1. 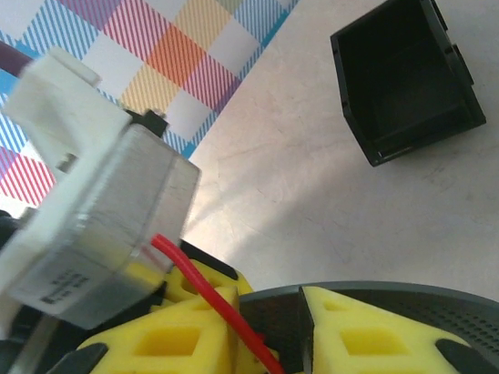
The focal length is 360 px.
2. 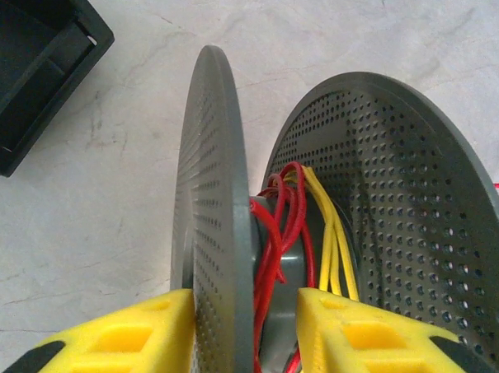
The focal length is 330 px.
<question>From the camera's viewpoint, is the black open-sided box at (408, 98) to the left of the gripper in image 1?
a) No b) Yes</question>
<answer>a</answer>
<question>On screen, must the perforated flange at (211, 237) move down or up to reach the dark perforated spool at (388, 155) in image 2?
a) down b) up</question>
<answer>b</answer>
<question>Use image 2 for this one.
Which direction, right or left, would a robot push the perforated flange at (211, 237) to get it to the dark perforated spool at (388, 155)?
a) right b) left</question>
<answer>a</answer>
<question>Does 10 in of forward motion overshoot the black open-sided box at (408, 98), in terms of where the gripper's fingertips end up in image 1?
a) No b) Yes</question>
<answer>a</answer>
